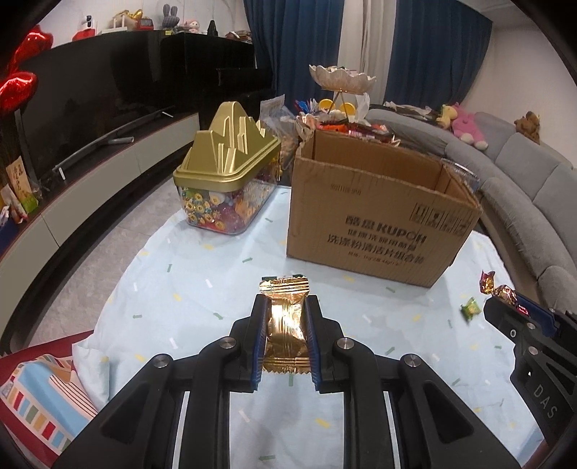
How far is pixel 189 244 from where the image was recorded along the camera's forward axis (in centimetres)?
32.6

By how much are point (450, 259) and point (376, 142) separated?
0.676ft

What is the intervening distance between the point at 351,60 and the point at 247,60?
118.1 centimetres

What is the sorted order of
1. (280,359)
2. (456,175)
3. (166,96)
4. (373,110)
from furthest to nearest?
(373,110) > (166,96) > (456,175) > (280,359)

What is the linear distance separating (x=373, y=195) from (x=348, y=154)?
14.6 cm

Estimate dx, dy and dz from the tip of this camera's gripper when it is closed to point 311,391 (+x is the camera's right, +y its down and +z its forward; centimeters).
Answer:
(2.5, 11.2, 5.6)

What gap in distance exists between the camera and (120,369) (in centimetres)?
17.3

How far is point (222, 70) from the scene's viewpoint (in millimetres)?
1210

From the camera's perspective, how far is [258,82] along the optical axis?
1.818m

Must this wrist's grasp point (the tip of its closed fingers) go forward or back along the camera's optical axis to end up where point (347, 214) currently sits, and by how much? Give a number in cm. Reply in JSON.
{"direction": "forward", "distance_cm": 11.0}

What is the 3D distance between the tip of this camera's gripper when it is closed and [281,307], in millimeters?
13

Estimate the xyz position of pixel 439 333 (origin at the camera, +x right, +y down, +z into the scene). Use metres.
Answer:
(0.205, 0.119, 0.228)

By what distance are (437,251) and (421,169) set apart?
0.151m

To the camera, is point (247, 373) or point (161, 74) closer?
point (247, 373)

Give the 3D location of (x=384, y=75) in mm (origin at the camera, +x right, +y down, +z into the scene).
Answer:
(1101, -1905, 1761)

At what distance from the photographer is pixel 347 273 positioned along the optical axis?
0.302m

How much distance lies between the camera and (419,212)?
0.209 metres

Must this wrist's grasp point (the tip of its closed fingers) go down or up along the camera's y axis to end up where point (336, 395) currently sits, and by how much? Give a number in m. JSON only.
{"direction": "down", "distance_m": 0.117}

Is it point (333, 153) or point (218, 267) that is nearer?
point (218, 267)

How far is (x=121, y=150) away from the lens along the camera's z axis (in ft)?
2.765

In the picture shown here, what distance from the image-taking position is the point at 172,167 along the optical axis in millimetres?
1377

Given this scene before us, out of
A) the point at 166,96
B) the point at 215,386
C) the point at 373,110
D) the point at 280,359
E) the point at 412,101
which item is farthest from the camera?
the point at 412,101

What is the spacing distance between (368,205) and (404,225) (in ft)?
0.165

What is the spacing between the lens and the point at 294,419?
0.165 metres

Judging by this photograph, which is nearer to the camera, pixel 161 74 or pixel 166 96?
pixel 161 74

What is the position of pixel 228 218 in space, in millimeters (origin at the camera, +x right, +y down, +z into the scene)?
(-87, -40, 328)

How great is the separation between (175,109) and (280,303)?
6.296 feet
